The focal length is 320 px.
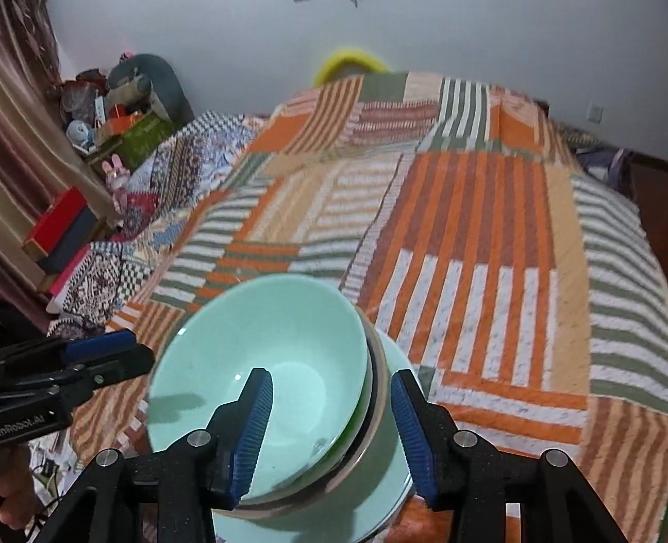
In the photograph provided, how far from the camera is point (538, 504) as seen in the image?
0.049 m

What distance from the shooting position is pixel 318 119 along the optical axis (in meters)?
0.713

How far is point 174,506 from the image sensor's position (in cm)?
4.8

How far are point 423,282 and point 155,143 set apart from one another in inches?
64.99

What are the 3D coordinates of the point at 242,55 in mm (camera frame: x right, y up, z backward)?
(-449, 1104, -1295)

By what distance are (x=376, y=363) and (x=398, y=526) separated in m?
0.115

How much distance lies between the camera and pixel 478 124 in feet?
1.641

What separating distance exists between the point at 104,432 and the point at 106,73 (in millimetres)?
2071

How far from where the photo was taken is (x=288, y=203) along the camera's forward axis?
0.432m

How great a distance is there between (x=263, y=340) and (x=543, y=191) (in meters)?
0.339

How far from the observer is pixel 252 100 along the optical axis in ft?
4.932

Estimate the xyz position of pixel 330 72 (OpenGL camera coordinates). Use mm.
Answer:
(-15, 952, -1313)

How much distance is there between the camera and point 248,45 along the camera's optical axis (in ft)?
4.088

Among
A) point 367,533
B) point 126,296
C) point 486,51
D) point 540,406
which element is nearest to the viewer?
point 367,533

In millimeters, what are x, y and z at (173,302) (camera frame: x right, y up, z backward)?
(-211, -38, -381)

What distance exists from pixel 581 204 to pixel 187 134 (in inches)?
41.59

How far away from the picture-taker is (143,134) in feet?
4.290

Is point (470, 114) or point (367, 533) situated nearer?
point (367, 533)

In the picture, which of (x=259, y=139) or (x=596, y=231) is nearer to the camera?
(x=596, y=231)

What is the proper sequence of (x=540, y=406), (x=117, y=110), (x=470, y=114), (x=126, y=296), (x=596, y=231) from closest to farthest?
(x=540, y=406), (x=596, y=231), (x=470, y=114), (x=126, y=296), (x=117, y=110)

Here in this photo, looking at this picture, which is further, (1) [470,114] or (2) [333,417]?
(1) [470,114]

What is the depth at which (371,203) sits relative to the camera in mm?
366

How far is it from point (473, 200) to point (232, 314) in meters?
0.273
